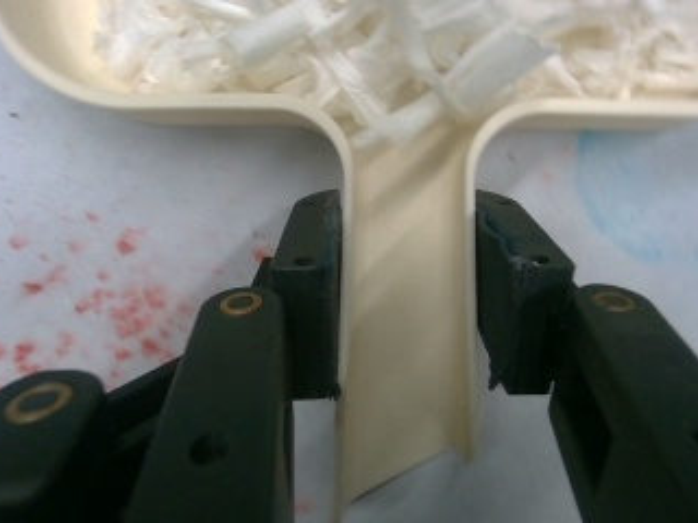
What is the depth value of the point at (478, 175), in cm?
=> The distance between the lens and the point at (478, 175) is 11 centimeters.
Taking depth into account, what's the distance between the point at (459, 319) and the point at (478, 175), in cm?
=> The distance from the point at (459, 319) to the point at (478, 175) is 3 centimeters.
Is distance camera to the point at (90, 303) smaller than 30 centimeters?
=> yep
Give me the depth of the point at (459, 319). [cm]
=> In camera coordinates, the point at (459, 319) has a depth of 10 centimeters.
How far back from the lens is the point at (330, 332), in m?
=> From the lens, the point at (330, 332) is about 0.07 meters away.
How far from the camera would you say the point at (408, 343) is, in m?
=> In this image, the depth of the point at (408, 343) is roughly 0.10 meters.
